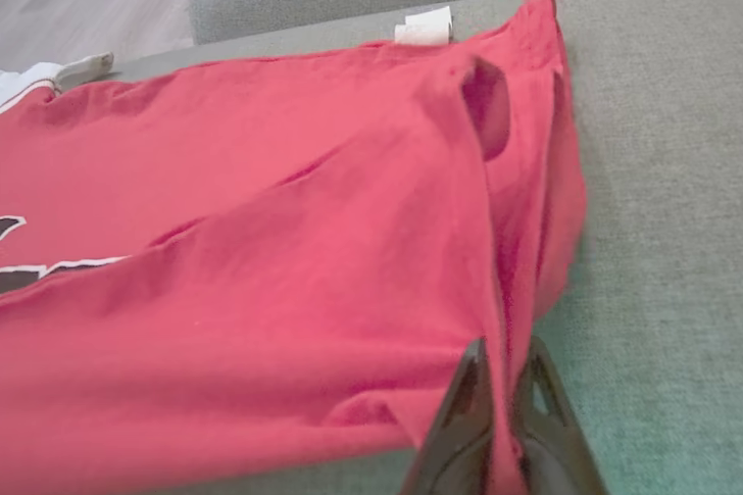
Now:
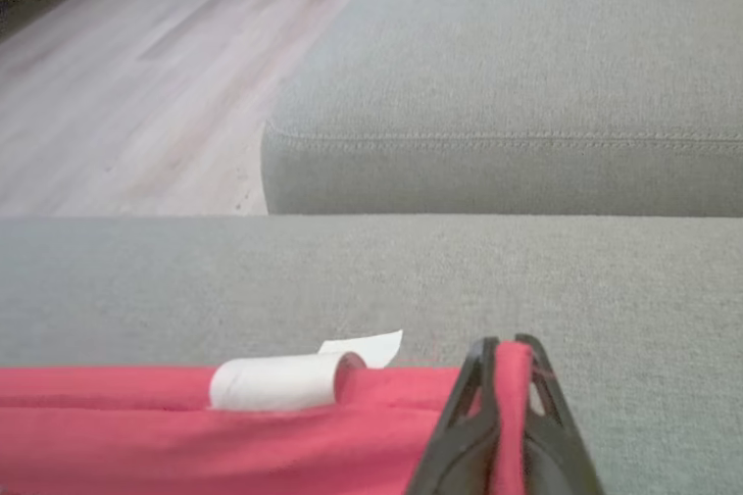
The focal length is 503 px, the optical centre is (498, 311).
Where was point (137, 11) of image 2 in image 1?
out of view
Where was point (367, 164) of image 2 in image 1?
[308, 3]
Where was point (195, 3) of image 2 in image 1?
out of view
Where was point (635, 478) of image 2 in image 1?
[631, 115]
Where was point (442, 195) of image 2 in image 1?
hidden
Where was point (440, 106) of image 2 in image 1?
out of view
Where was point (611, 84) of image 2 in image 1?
out of view
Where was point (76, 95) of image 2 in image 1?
out of view
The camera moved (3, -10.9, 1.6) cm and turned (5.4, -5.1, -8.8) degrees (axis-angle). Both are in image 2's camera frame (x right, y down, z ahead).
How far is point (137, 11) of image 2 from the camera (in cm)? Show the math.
Same point in image 1: out of view, so can't triangulate
Estimated depth ≈ 168.9 cm
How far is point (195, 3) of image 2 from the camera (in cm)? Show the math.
Same point in image 1: out of view, so can't triangulate
Estimated depth ≈ 165.9 cm
